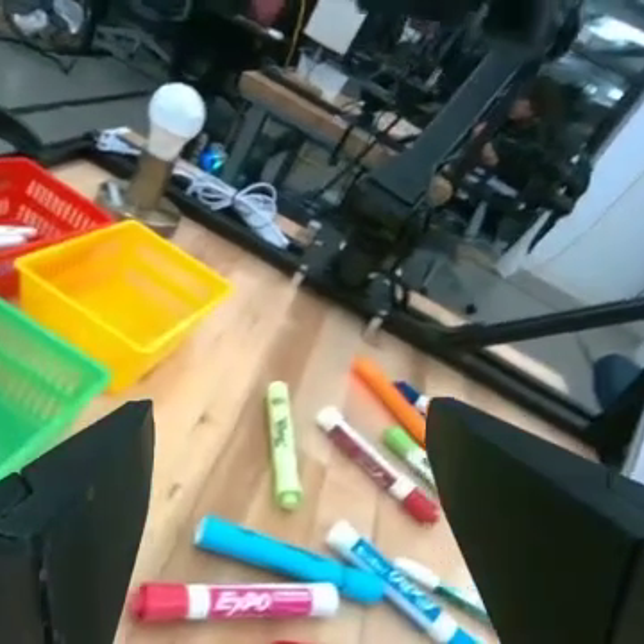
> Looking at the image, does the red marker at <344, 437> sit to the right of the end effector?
Yes.
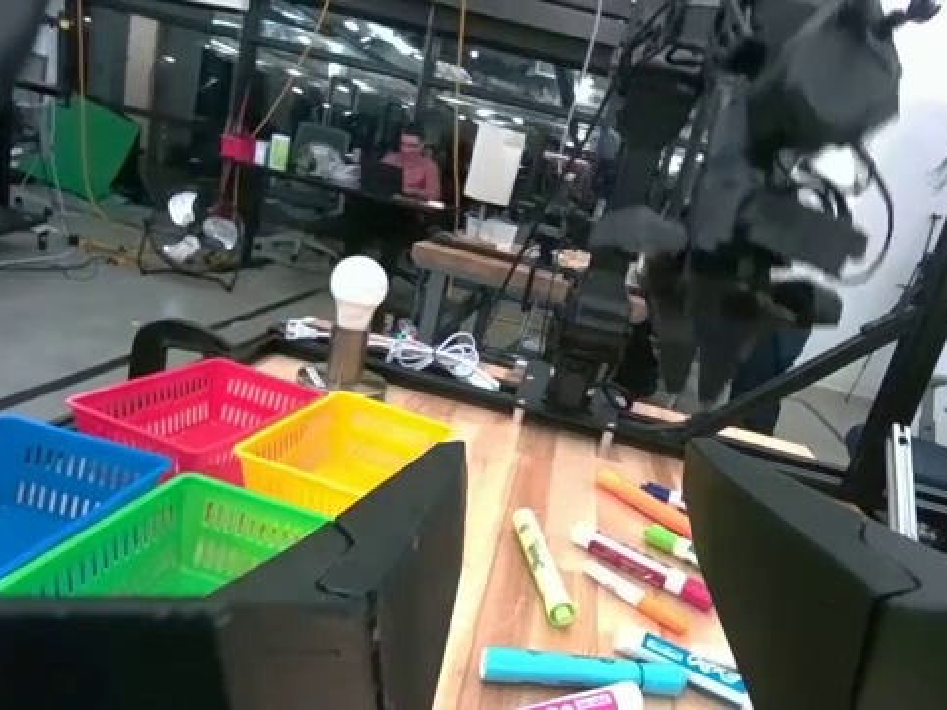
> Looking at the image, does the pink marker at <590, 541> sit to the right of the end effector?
Yes.
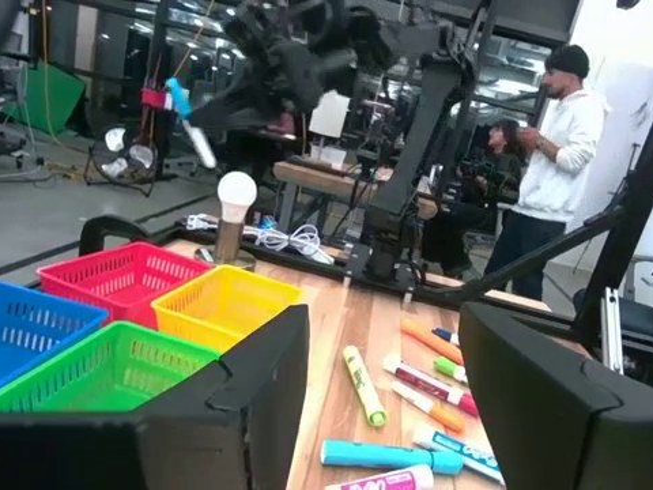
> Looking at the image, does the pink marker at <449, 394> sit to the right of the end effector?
Yes.
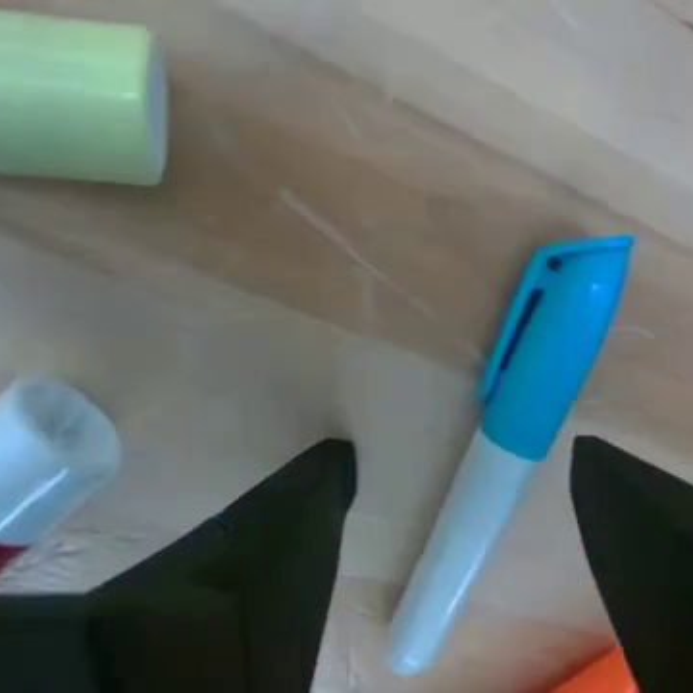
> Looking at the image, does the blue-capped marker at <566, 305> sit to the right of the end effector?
Yes.
